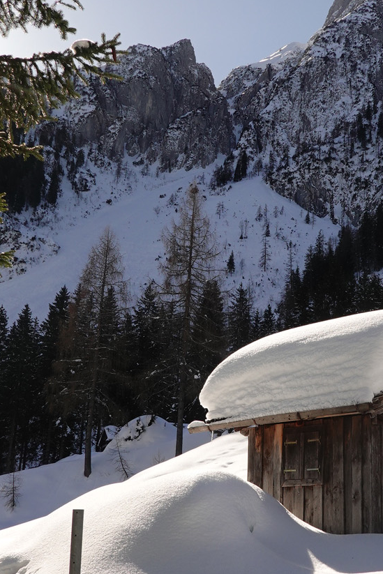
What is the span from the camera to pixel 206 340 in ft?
97.1

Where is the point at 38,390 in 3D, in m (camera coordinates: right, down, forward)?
(-10.34, 7.15, 43.24)

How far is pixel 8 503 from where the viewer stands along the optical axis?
28.3 metres

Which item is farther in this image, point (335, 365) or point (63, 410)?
point (63, 410)

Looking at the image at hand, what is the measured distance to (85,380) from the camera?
3073 centimetres

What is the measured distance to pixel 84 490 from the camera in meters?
28.6

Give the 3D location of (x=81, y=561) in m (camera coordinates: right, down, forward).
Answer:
(-1.45, 3.69, 8.42)

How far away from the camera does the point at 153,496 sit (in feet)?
30.2

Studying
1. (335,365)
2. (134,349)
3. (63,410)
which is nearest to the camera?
(335,365)

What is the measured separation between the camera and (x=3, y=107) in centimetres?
528

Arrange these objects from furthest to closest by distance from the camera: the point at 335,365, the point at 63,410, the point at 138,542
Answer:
the point at 63,410
the point at 335,365
the point at 138,542

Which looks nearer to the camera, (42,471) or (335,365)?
(335,365)

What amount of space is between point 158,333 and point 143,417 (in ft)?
20.0

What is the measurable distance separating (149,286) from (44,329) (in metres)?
11.1

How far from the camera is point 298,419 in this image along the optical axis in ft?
34.8

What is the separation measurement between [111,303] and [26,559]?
78.0ft

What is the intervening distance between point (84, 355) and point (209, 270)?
25.1 ft

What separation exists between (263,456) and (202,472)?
1.92 m

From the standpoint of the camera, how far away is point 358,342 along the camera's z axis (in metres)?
9.90

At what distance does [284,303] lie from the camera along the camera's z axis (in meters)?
61.1

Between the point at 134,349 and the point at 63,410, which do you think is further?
the point at 134,349

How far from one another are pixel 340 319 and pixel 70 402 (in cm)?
2119

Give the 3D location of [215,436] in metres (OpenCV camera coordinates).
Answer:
(1.22, 7.24, 29.85)
